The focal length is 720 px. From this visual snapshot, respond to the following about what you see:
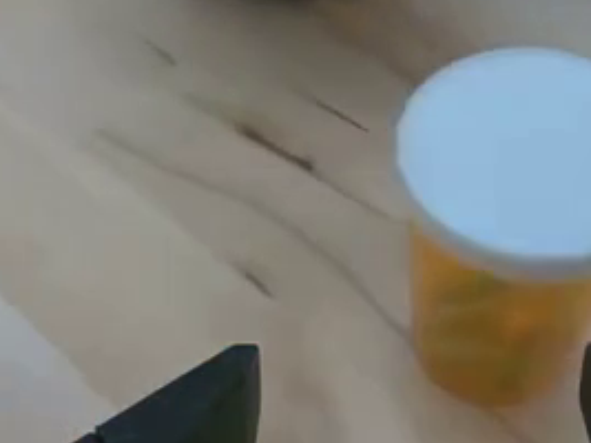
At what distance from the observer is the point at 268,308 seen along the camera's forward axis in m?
0.178

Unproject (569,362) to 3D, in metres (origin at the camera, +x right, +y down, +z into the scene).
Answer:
(0.062, 0.032, 0.158)

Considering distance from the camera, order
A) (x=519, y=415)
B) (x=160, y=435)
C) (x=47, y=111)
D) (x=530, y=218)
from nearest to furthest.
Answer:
(x=160, y=435)
(x=530, y=218)
(x=519, y=415)
(x=47, y=111)

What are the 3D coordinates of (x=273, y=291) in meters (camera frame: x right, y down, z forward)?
(-0.005, 0.018, 0.180)

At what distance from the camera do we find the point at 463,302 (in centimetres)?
12.3

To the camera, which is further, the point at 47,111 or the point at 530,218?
the point at 47,111

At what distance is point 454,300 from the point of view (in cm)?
12.5

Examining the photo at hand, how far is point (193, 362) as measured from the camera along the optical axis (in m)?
0.172

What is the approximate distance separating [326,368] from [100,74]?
0.418ft

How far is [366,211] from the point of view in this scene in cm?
19.1

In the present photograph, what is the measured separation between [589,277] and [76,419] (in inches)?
4.66

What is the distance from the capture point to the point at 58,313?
7.29 inches

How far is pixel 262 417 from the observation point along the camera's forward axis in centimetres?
16.1

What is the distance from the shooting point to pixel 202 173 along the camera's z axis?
0.677 ft

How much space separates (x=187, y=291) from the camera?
184mm

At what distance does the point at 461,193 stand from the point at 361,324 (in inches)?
2.73

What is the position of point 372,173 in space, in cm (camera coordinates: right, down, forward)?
(2.2, -1.3, 19.8)

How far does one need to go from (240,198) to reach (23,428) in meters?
0.078

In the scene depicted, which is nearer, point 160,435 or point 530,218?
point 160,435

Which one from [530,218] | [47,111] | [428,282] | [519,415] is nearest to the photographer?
[530,218]

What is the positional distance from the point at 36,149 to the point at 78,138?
0.49 inches

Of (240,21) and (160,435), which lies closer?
(160,435)

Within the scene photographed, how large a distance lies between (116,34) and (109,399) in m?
0.131
